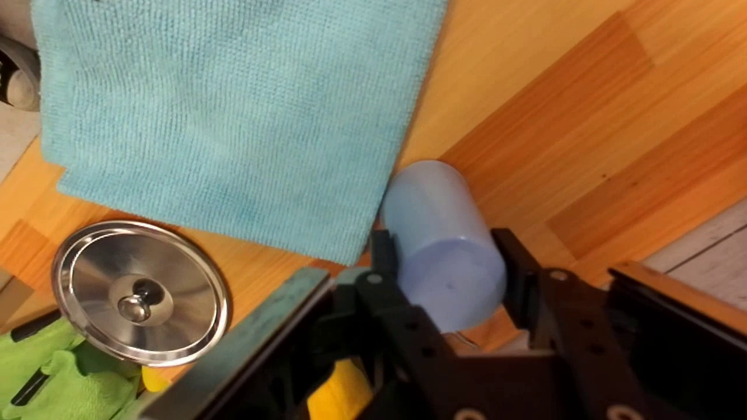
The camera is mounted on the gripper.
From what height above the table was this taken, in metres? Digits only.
0.193
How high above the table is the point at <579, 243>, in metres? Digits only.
0.000
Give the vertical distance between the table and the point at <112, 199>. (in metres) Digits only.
0.019
